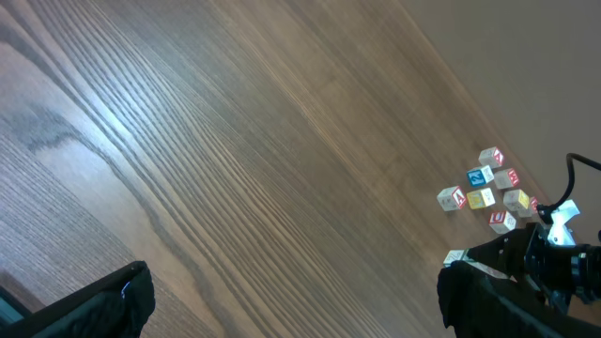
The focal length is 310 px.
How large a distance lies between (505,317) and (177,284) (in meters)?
0.31

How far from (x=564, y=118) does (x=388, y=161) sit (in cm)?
38.4

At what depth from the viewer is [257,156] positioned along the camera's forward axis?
38.7 centimetres

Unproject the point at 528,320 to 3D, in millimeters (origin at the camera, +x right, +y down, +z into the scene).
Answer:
(47, 31, 62)

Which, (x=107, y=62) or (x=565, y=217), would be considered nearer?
(x=107, y=62)

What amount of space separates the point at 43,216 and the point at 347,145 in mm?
364

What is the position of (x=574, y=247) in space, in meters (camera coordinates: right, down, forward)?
(0.319, 0.091, 0.353)

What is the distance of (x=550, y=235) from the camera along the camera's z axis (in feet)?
1.28

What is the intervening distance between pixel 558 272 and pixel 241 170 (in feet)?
1.29

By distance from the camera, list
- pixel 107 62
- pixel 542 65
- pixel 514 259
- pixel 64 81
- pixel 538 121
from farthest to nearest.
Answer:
pixel 538 121 > pixel 542 65 > pixel 514 259 > pixel 107 62 > pixel 64 81

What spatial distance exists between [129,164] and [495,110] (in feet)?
2.27

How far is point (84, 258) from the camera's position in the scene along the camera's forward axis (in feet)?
0.92

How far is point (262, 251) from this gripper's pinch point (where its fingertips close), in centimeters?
27.6

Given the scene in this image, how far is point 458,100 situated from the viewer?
0.62 m

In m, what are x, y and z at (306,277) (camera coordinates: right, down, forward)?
(0.005, 0.133, 0.377)

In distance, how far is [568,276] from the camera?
0.34 m

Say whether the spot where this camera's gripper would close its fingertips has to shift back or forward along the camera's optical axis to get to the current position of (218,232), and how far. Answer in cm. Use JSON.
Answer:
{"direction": "forward", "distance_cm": 24.7}

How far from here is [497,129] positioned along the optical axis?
2.180 feet

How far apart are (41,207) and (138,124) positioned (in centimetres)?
11.7

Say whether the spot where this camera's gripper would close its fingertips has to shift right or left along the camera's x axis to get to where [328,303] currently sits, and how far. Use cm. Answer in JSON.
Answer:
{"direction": "right", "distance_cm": 3.4}

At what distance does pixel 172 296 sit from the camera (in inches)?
12.03

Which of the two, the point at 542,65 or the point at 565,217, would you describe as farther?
the point at 542,65

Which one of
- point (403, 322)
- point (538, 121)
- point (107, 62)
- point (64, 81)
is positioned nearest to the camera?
point (64, 81)

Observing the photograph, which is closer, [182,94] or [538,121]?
[182,94]

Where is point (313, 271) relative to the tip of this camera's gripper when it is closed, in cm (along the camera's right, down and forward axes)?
(1.5, 9.5, 28.8)

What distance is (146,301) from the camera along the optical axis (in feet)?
0.30

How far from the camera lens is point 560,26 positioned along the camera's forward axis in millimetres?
497
